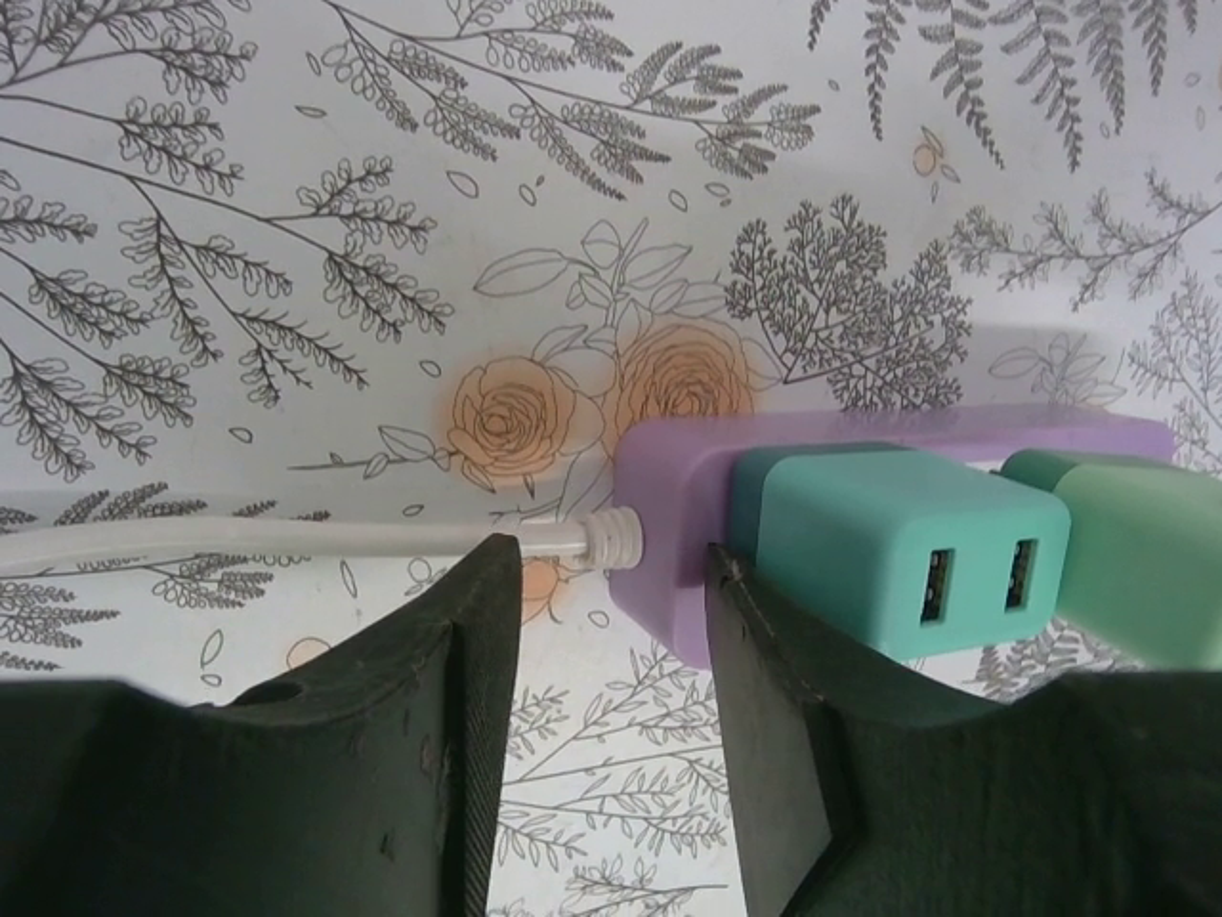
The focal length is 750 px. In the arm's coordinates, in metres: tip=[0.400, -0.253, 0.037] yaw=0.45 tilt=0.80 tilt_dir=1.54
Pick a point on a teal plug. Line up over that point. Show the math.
Teal plug: at (919, 553)
Spot straight below the gripper: (581, 535)
Error right in the image ≈ 0.027 m
Error up in the image ≈ 0.012 m (measured in the arm's xy plane; from this camera angle, the point appears below the landing spot)
Image right, in the arm's axes = (cos(yaw), sin(yaw)) = (cos(0.45), sin(0.45)) = (0.900, 0.435)
Image up, in the arm's axes = (-sin(yaw), cos(yaw)) = (-0.435, 0.900)
Move = error right * image right + error up * image up = 0.027 * (0.900, 0.435) + 0.012 * (-0.435, 0.900) = (0.019, 0.023) m
Target = tip + move = (0.400, -0.253) + (0.019, 0.023) = (0.419, -0.230) m
Distance to move = sqrt(0.019^2 + 0.023^2) = 0.030 m
Already lined up (within 0.02 m)? 0.030 >= 0.02, so no
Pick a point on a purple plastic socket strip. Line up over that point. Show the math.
Purple plastic socket strip: at (673, 463)
Spot straight below the gripper: (581, 535)
Error right in the image ≈ 0.014 m
Error up in the image ≈ 0.018 m
Image right, in the arm's axes = (cos(yaw), sin(yaw)) = (cos(0.45), sin(0.45)) = (0.900, 0.435)
Image up, in the arm's axes = (-sin(yaw), cos(yaw)) = (-0.435, 0.900)
Move = error right * image right + error up * image up = 0.014 * (0.900, 0.435) + 0.018 * (-0.435, 0.900) = (0.005, 0.022) m
Target = tip + move = (0.400, -0.253) + (0.005, 0.022) = (0.405, -0.231) m
Distance to move = sqrt(0.005^2 + 0.022^2) = 0.023 m
Already lined up (within 0.02 m)? 0.023 >= 0.02, so no
